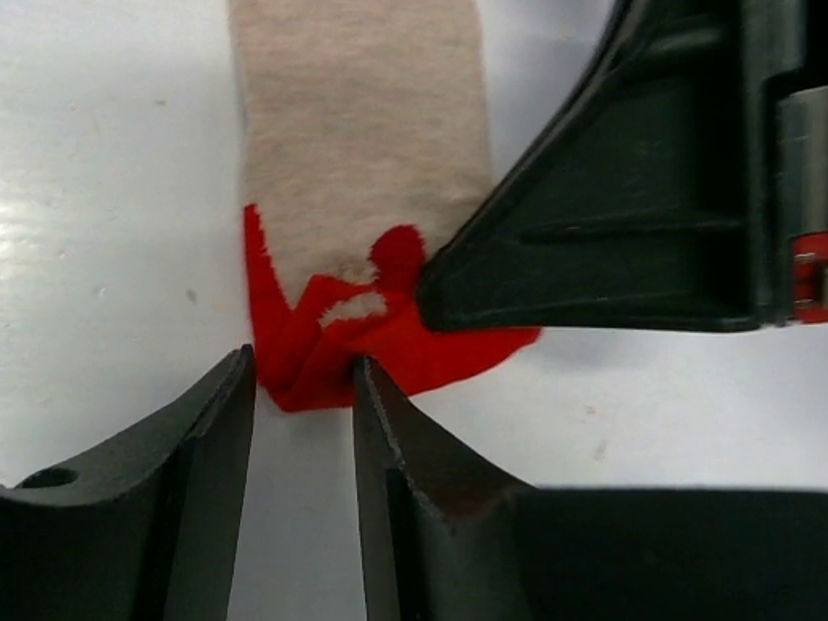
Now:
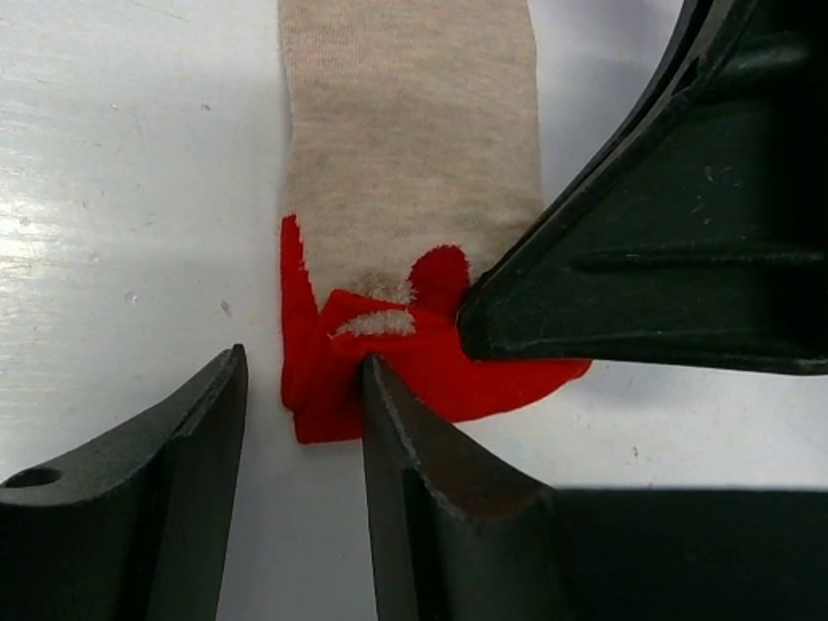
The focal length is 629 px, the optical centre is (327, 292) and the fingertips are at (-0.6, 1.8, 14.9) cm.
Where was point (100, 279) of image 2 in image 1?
[67, 274]
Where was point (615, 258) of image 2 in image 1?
[558, 231]
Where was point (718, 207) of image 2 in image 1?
[649, 179]
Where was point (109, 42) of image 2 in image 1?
[61, 42]
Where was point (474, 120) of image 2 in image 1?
[423, 103]
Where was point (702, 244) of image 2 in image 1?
[635, 215]
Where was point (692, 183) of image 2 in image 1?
[625, 157]
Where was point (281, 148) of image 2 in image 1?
[236, 138]
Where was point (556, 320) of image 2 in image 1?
[507, 291]
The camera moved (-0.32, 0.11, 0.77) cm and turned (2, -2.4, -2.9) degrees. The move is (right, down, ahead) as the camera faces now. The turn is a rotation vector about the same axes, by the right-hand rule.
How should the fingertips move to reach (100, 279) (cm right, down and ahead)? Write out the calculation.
Same point in image 1: (67, 274)
Lens distortion: small
Without the rotation = (67, 274) rotated by (-2, 2.4, 2.9) degrees = (98, 284)
Disparity in y = 284 − 279 = 5 px, too small to triangulate
Depth ≈ 14.5 cm
Right of the camera = (x − centre x) × depth ÷ focal length = (100 − 327) × 14.5 ÷ 629 = -5.2 cm
Down from the camera = (y − centre y) × depth ÷ focal length = (279 − 292) × 14.5 ÷ 629 = -0.3 cm
Offset = (right, down, depth) − fingertips = (-5.2, -0.3, 14.5) − (-0.6, 1.8, 14.9) = (-4.6, -2.1, -0.4) cm
If I closed now, would that point be between the fingertips? maybe
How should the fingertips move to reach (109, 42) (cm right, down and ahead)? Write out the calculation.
Same point in image 1: (61, 42)
Lens distortion: small
Without the rotation = (61, 42) rotated by (-2, 2.4, 2.9) degrees = (107, 59)
Disparity in y = 59 − 42 = 17 px
Pixels from centre = 59 − 292 = -233 px
Depth = (focal length × move down − pixels from centre × move ahead) ÷ disparity = (629 × 0.11 − (-233) × 0.77) ÷ 17 = (69.19 − (-179.41)) ÷ 17 = 248.6 ÷ 17 = 14.6 cm
Right of the camera = (x − centre x) × depth ÷ focal length = (109 − 327) × 14.6 ÷ 629 = -5.1 cm
Down from the camera = (y − centre y) × depth ÷ focal length = (42 − 292) × 14.6 ÷ 629 = -5.8 cm
Offset = (right, down, depth) − fingertips = (-5.1, -5.8, 14.6) − (-0.6, 1.8, 14.9) = (-4.5, -7.6, -0.3) cm
If I closed now, would that point be between the fingertips? no
